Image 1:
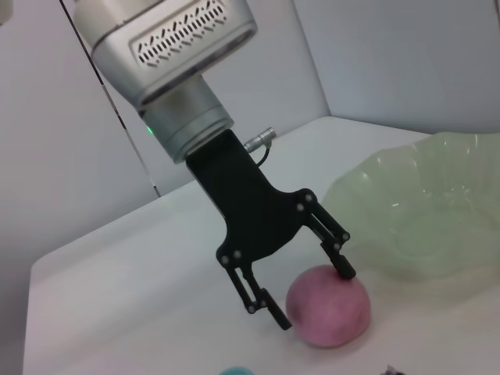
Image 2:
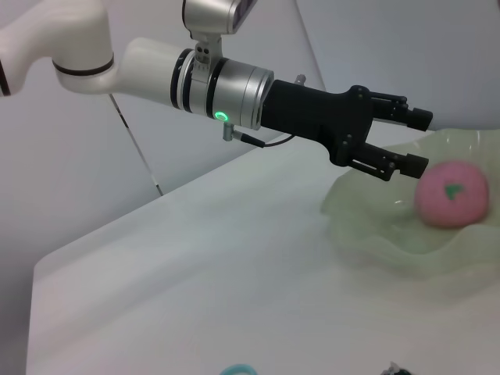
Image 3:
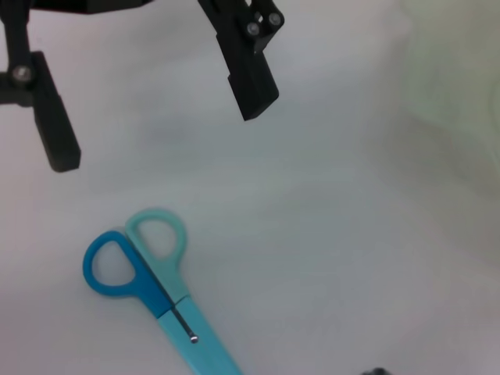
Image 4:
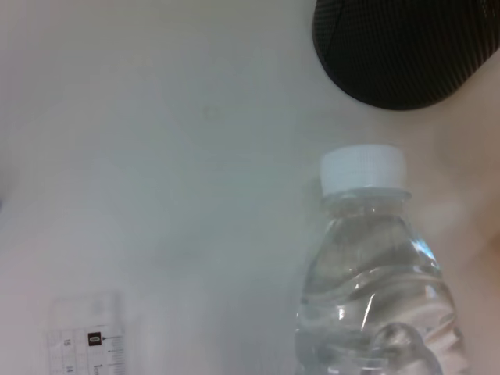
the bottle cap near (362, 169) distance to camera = 20.1 cm
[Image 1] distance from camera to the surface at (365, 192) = 51.5 cm
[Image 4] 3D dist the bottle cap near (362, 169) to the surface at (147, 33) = 12.1 cm
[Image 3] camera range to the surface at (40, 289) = 23.9 cm
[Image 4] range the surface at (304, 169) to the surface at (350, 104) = 3.8 cm
